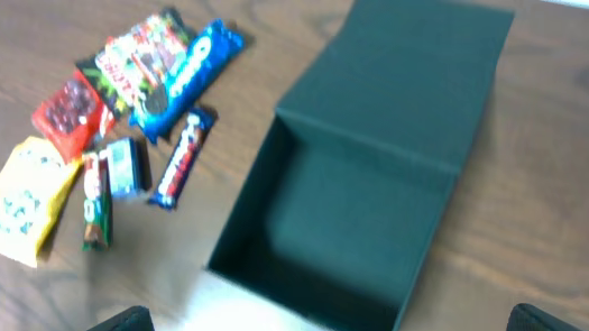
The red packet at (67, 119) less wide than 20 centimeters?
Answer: Yes
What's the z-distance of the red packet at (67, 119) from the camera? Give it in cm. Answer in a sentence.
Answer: The distance from the camera to the red packet at (67, 119) is 50.1 centimeters.
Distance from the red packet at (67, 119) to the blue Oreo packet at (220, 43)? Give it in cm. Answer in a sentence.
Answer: The straight-line distance between the blue Oreo packet at (220, 43) and the red packet at (67, 119) is 24.1 centimeters.
